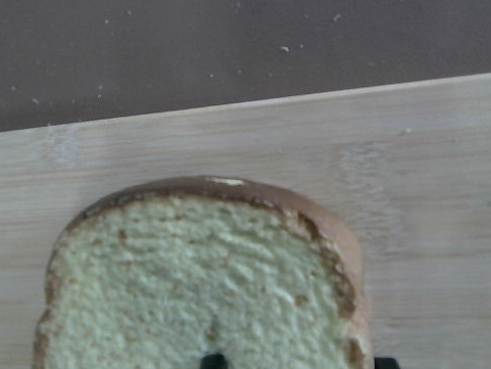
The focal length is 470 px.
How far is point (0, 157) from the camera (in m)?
0.185
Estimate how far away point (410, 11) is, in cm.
16.3
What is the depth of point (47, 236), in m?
0.181
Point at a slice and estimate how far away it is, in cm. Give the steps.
Pixel: (179, 271)
Endpoints: (47, 274), (360, 274)
Apparent size = 360 - 47 = 313 px
Real size ≈ 9.7 cm
Depth = focal length * real size / apparent size = 470 * 9.7 / 313 = 14.6 cm
